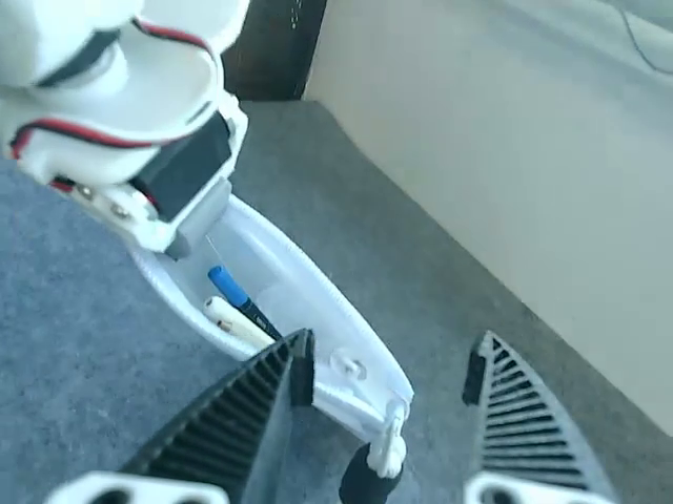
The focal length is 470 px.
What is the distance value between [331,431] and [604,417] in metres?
0.246

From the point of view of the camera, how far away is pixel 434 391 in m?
0.377

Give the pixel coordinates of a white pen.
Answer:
(237, 320)

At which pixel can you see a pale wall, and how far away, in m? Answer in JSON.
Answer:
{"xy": [525, 158], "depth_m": 0.447}

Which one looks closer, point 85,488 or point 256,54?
point 85,488

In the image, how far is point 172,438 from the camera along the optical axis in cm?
8.4

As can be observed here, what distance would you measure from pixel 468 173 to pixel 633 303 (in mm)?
196

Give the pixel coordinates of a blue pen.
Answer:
(232, 288)

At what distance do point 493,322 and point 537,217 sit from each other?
10.9cm

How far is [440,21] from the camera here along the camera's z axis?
1.568 feet

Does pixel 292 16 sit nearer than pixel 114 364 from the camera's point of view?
No

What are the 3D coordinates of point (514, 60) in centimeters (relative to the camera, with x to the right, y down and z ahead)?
(14.8, -17.3, 42.9)

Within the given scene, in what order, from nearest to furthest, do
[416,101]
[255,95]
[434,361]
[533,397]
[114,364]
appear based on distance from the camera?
1. [533,397]
2. [114,364]
3. [434,361]
4. [416,101]
5. [255,95]

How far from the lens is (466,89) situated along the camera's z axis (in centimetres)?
47.5

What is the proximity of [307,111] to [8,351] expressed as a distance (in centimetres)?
47.9

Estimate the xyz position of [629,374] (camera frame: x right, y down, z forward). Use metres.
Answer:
(0.250, 0.109, 0.426)

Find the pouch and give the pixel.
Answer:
(306,294)

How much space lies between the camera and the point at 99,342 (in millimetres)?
323

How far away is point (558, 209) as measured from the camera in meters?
0.436

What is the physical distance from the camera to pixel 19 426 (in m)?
0.269

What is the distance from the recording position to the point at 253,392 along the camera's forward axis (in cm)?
10.2
